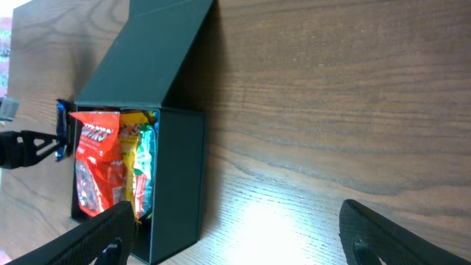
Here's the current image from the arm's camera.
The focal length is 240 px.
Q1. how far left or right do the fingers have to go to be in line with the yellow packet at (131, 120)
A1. left 14.6 cm

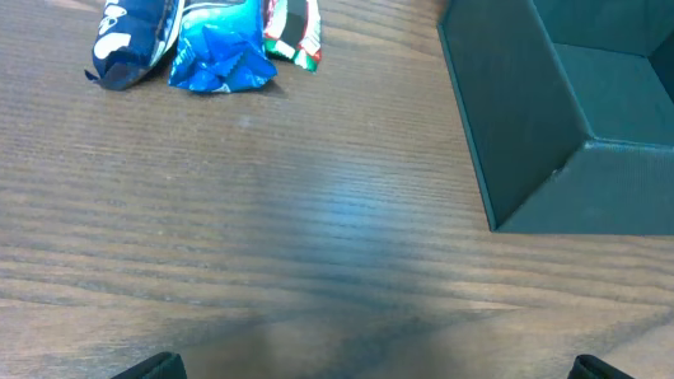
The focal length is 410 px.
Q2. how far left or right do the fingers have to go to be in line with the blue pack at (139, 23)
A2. left 11.8 cm

